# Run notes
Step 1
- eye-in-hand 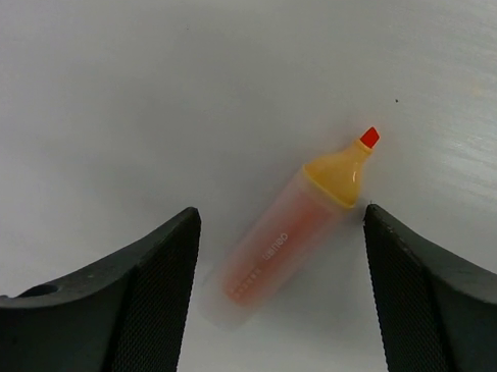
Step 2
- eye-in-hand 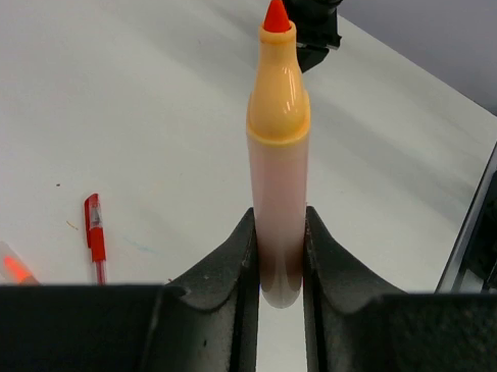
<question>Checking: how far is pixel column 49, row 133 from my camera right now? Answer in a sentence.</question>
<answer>Pixel column 49, row 133 lies at roughly 41.1 centimeters from the camera.</answer>
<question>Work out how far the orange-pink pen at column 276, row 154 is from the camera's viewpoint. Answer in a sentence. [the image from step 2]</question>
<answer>Seen from the camera, the orange-pink pen at column 276, row 154 lies at a depth of 8.8 centimeters.</answer>
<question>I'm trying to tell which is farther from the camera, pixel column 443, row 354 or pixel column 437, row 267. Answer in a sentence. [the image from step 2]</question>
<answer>Checking pixel column 443, row 354 against pixel column 437, row 267, the farther from the camera turns out to be pixel column 437, row 267.</answer>
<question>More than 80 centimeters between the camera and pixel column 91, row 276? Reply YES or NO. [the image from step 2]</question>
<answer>NO</answer>
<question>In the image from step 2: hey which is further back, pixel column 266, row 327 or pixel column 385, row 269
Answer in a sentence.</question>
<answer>When pixel column 266, row 327 and pixel column 385, row 269 are compared by camera distance, the farther is pixel column 385, row 269.</answer>
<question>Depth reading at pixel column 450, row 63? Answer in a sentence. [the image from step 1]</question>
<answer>Judging by eye, pixel column 450, row 63 is 12.4 centimeters from the camera.</answer>
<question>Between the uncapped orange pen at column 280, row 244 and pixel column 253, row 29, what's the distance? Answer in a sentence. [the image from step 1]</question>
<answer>The estimated distance from pixel column 253, row 29 to the uncapped orange pen at column 280, row 244 is 7.9 centimeters.</answer>
